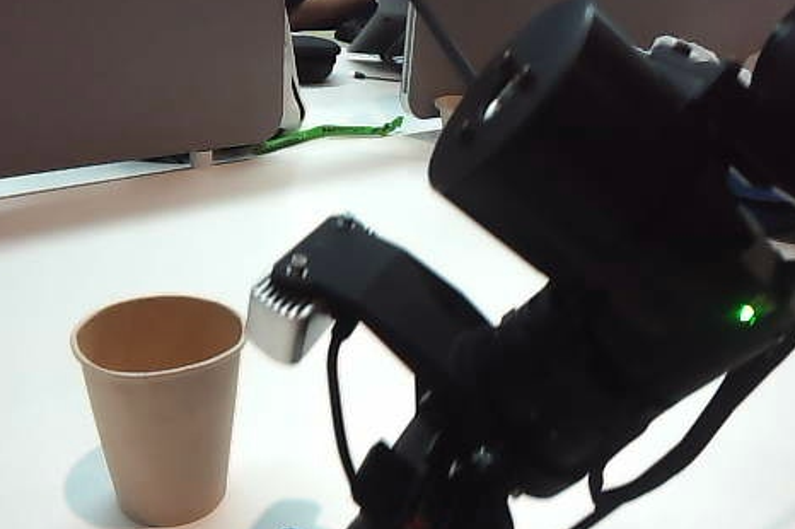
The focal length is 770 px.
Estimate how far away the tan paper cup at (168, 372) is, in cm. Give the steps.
True size ≈ 10.8 cm
Edges: (146, 298), (209, 511)
Apparent size = sqrt((209 - 146)^2 + (511 - 298)^2) = 222 px
Distance from the camera = focal length * true size / apparent size = 770 * 10.8 / 222 = 37.5 cm
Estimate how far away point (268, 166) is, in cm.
87.5
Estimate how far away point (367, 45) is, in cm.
142.2
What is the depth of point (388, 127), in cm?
104.9
